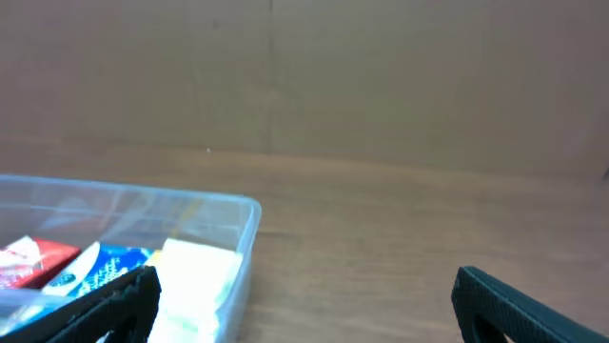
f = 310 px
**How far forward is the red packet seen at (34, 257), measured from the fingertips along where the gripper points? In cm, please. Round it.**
16

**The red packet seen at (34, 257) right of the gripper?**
no

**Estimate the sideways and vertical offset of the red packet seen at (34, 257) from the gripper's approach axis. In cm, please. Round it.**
left 26, down 13

